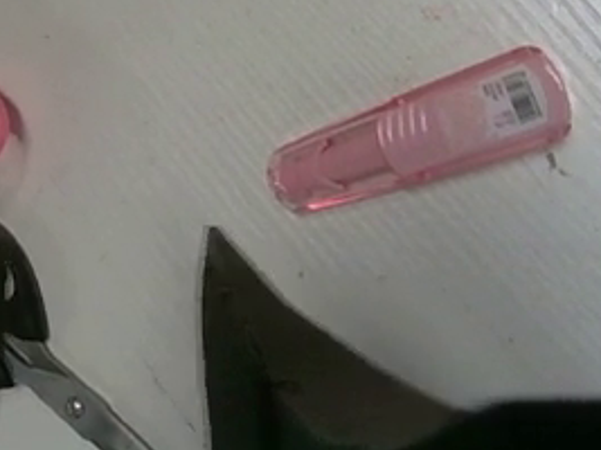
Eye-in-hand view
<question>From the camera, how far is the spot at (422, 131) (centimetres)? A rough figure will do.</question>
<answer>25cm.</answer>
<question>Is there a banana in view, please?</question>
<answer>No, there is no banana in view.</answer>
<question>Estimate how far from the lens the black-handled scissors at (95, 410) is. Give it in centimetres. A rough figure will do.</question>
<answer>30cm.</answer>
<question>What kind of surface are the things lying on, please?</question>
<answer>A white surface with fine lines</answer>
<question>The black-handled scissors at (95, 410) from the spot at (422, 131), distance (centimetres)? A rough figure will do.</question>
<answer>15cm.</answer>
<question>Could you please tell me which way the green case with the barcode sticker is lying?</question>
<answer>The case with the barcode sticker is actually pink, not green, and it lies at a slant with its sticker end toward the upper right.</answer>
